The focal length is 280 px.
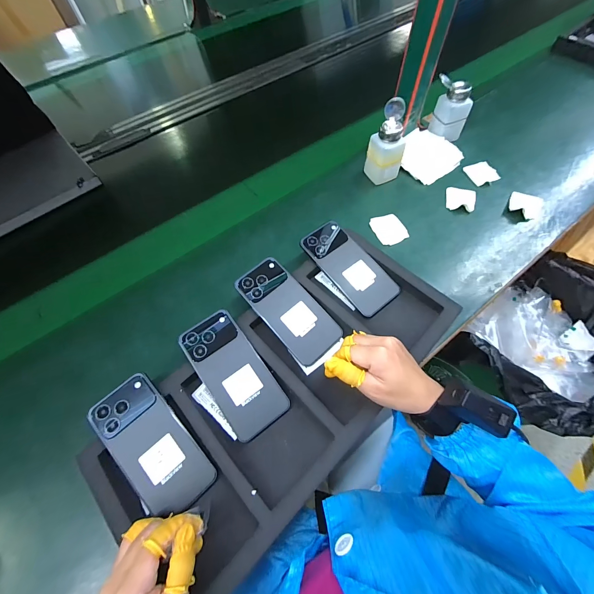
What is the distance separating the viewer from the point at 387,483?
440 millimetres

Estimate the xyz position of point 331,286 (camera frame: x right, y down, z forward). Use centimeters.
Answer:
(5.4, -1.6, 44.8)

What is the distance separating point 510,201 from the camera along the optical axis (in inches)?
20.42

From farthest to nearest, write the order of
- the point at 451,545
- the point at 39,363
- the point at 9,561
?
1. the point at 39,363
2. the point at 9,561
3. the point at 451,545

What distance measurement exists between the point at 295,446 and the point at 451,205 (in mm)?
491

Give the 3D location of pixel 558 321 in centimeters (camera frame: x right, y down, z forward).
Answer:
(60.5, 5.8, 65.4)

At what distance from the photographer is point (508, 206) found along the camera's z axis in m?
0.52

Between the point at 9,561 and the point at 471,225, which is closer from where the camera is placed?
the point at 9,561

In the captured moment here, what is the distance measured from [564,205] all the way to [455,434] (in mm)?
471

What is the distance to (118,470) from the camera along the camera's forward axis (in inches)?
12.70

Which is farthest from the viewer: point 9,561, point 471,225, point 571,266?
point 571,266

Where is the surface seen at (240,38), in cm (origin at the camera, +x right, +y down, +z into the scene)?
(-37.3, -171.4, 186.9)

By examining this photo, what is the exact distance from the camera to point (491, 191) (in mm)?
535

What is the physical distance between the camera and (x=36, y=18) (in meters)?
1.48

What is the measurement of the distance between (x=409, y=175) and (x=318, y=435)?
509 millimetres

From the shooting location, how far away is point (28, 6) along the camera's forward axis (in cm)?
141.9

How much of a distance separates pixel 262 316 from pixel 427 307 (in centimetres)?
24.0

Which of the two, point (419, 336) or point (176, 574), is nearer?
point (176, 574)

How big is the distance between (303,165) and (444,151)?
0.948 feet

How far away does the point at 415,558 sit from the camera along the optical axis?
0.22 m

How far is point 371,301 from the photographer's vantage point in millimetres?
421

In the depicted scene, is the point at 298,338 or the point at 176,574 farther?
the point at 298,338

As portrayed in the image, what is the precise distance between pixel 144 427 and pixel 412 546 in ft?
0.99
